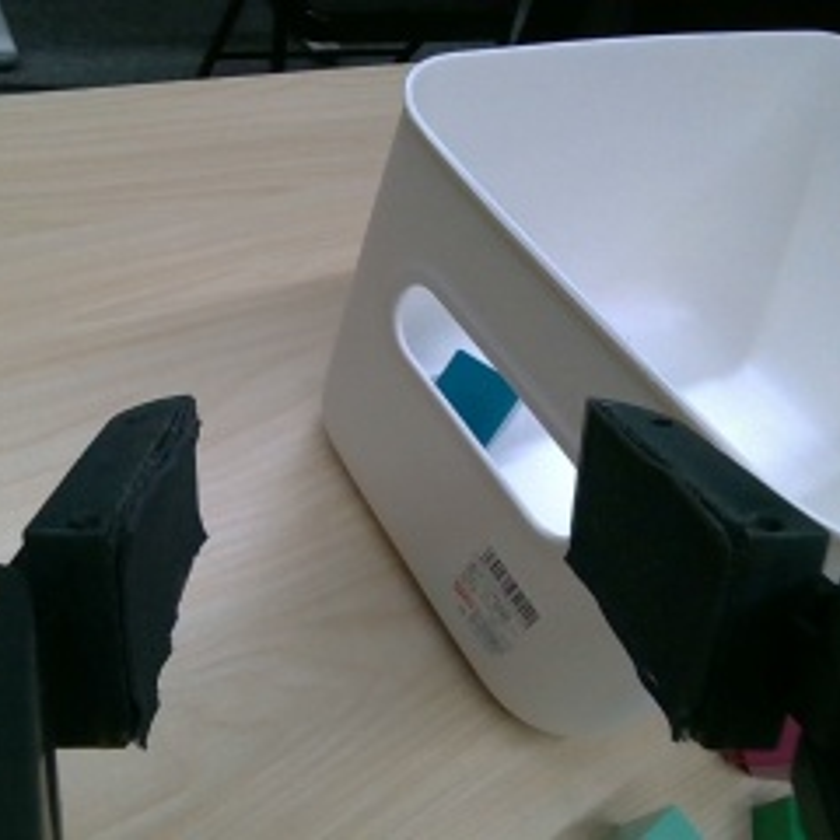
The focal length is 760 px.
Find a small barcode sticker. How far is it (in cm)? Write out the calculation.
Position in the image: (498, 610)
Endpoints: (466, 565), (516, 637)
Apparent span = sqrt((516 - 466)**2 + (637 - 565)**2) = 88 px
Physical span ~ 2.5 cm
Depth = focal length * physical span / apparent span = 760 * 2.5 / 88 = 21.6 cm
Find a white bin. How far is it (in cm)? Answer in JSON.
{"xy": [617, 246], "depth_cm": 35.9}
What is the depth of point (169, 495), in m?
0.087
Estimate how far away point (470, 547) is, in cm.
23.0
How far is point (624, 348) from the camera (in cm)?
15.7
